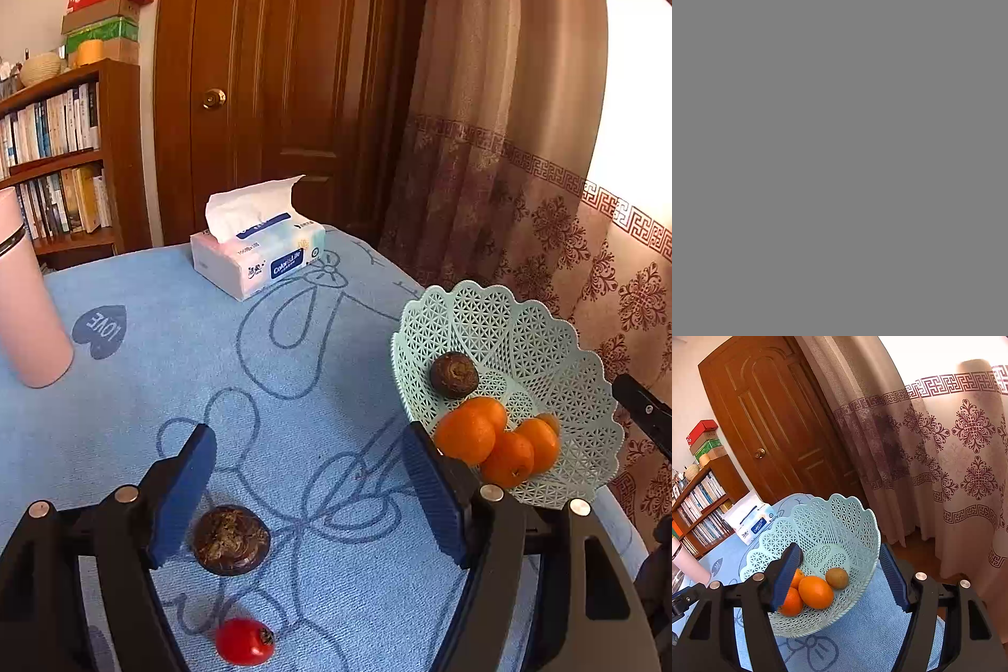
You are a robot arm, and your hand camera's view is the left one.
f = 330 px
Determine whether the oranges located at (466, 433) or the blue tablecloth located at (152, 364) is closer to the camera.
oranges
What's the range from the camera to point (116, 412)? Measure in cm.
19.9
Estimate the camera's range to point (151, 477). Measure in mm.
73
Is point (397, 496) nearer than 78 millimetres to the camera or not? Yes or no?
No.
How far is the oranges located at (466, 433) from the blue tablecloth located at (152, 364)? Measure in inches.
9.4
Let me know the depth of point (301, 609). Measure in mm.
131
